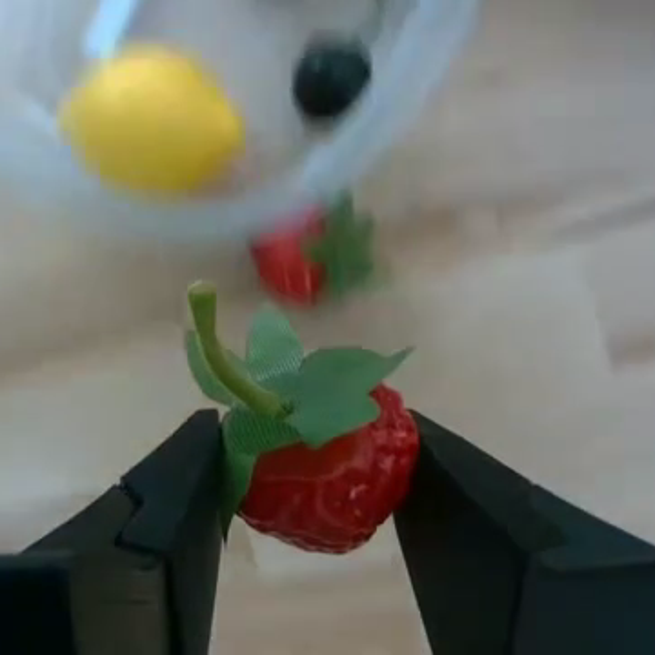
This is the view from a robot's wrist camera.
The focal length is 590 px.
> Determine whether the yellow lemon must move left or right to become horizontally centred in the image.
Right
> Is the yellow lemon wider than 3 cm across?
Yes
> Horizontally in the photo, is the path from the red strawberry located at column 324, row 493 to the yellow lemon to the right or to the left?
Left
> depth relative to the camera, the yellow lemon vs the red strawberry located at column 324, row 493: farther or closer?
Farther
